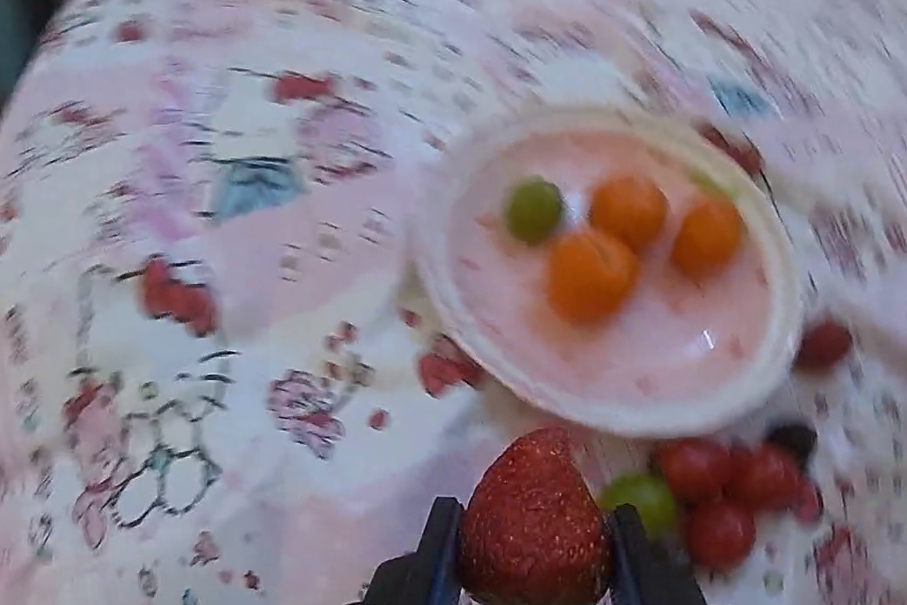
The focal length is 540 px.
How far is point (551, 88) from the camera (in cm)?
29.9
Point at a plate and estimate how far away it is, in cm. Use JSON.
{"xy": [686, 356], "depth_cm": 25.9}
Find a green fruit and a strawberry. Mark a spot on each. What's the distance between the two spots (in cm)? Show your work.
Green fruit: pixel (536, 203), depth ≈ 25.3 cm
Strawberry: pixel (531, 553), depth ≈ 9.9 cm
Gap across the image ≈ 12.1 cm
Depth gap = 25.3 - 9.9 = 15.4 cm
Distance = √(gap across the image² + depth gap²) = √(12.1² + 15.4²) = 19.6 cm
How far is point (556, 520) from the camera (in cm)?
10.4
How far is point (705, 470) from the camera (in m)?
0.218
